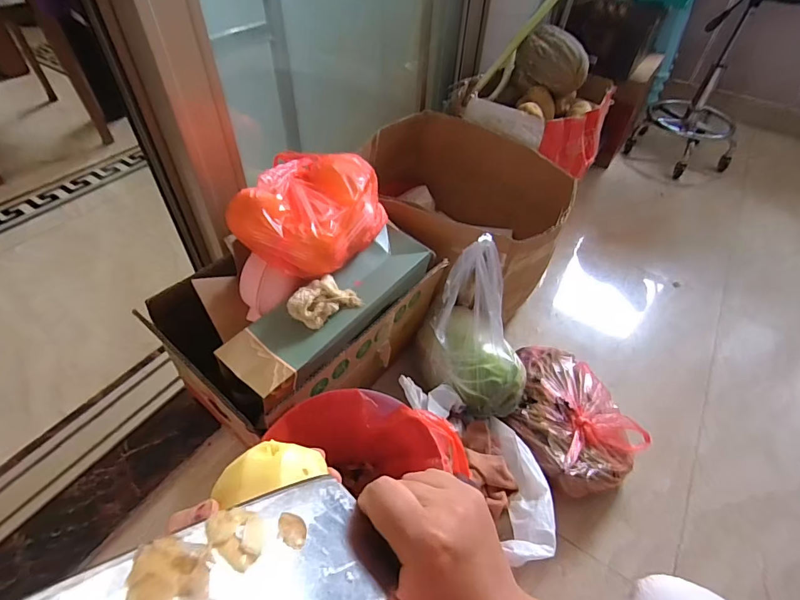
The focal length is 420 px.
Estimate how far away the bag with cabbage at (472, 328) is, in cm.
72.4
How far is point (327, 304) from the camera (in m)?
0.570
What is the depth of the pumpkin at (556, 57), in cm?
118.1
